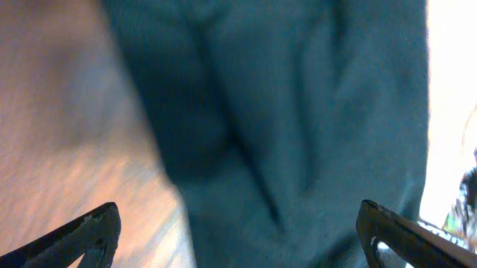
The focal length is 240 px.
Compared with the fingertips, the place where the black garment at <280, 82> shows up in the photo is higher.
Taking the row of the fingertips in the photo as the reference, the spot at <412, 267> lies below it.
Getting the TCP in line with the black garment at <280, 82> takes 3.2cm to the right and 3.1cm up.
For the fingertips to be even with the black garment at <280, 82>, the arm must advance 10.8cm.
